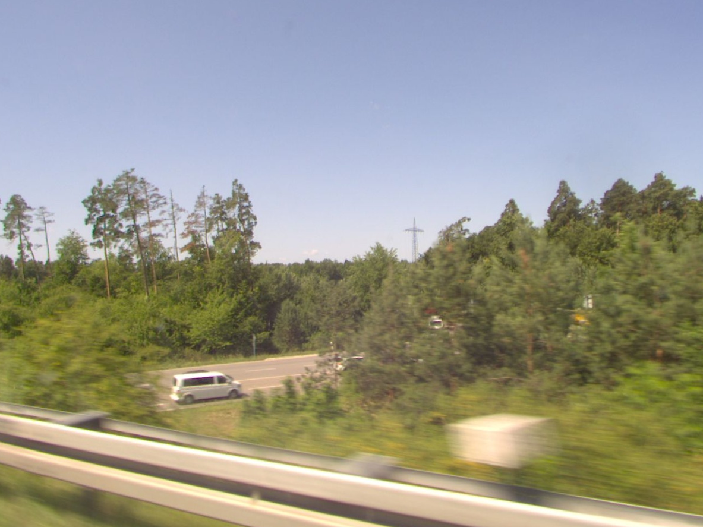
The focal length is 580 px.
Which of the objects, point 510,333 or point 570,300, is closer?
point 510,333

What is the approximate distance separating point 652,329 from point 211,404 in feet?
98.5

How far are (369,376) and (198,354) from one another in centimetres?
4620

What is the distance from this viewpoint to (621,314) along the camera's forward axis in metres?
22.3

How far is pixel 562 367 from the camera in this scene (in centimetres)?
2265

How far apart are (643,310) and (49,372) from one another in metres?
20.8

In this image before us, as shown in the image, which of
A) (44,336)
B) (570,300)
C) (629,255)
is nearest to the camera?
(44,336)

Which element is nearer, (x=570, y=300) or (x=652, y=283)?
(x=652, y=283)

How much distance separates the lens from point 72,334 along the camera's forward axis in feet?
30.9

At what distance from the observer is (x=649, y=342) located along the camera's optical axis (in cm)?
2184

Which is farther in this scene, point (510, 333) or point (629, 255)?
point (629, 255)

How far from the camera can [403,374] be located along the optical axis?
2356 centimetres

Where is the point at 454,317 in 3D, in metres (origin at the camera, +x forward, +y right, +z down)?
(22.46, 3.94, 2.01)

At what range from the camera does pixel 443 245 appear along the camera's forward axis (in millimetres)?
23383

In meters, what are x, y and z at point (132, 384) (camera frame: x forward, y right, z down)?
(9.81, -3.74, 1.99)

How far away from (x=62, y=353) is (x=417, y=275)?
15.9 meters

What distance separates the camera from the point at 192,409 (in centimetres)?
4017

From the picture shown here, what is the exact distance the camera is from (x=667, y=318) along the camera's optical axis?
2066 cm

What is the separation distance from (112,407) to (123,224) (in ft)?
241

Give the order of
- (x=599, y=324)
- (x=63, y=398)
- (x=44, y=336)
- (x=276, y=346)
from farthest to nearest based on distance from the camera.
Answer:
(x=276, y=346), (x=599, y=324), (x=44, y=336), (x=63, y=398)

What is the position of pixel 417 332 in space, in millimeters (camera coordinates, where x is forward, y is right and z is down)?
(22893, 2581, 2606)

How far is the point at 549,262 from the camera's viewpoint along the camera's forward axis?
2855cm

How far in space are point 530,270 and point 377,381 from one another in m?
8.08
